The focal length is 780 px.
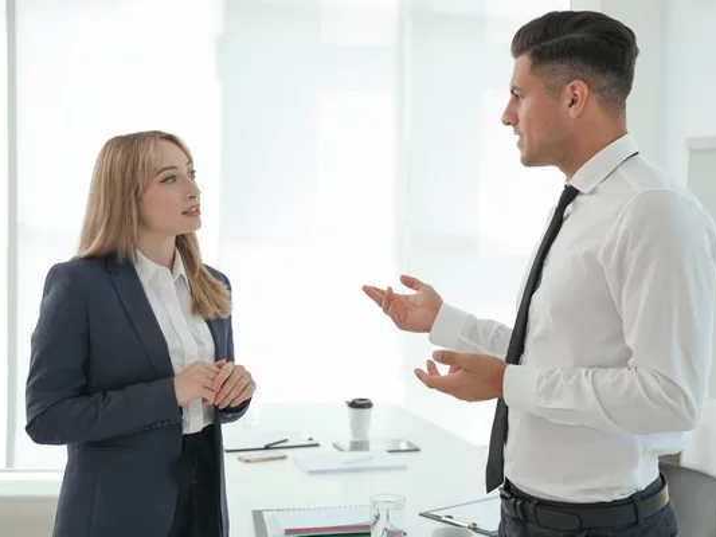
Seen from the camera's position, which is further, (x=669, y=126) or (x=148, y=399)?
(x=669, y=126)

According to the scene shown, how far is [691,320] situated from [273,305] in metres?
3.64

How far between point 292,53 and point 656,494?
383cm

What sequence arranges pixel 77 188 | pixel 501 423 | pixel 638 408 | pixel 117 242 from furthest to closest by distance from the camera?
1. pixel 77 188
2. pixel 117 242
3. pixel 501 423
4. pixel 638 408

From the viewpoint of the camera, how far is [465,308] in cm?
498

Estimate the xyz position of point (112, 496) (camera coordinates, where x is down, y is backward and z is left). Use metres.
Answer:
(0.54, -1.88, 0.58)

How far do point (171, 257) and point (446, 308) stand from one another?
0.82 meters

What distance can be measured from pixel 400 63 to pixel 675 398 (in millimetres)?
3894

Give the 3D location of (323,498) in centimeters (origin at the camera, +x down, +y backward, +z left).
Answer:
(59, -201, 9)

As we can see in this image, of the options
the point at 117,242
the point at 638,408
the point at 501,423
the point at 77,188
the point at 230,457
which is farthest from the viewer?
the point at 77,188

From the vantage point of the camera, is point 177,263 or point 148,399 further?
point 177,263

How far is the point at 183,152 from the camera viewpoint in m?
2.25

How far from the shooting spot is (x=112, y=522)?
1877mm

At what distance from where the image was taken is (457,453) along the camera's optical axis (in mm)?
2507

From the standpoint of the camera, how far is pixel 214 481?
194 cm

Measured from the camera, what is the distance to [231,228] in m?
4.76

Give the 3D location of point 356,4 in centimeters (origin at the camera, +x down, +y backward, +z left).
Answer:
(-163, -484, 1)

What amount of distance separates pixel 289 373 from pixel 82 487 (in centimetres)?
296

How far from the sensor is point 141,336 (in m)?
1.96

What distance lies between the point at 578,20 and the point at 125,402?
4.30 feet

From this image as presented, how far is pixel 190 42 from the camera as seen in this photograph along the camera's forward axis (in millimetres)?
4643

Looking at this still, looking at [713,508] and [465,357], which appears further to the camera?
[713,508]

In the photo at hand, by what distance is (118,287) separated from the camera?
6.50 feet
